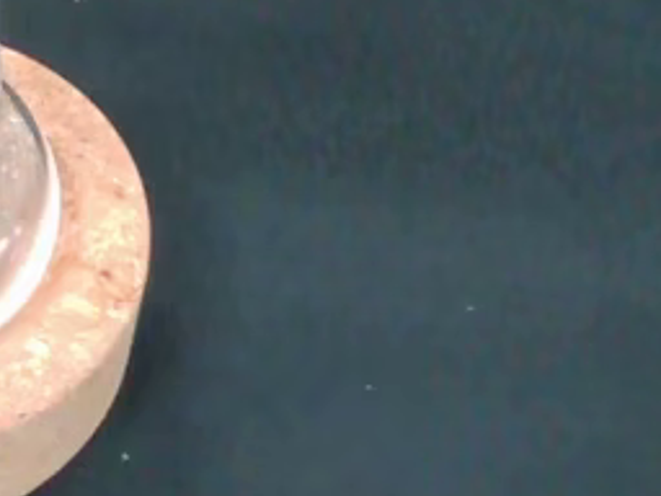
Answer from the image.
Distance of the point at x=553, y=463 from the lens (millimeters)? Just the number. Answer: 253
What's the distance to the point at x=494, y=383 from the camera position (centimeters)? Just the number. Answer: 25.8
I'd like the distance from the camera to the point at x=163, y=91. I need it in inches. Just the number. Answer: 10.9
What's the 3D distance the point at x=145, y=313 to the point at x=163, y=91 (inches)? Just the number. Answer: 1.8
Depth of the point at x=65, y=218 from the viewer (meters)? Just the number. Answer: 0.221
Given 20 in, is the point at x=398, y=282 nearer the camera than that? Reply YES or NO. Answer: YES
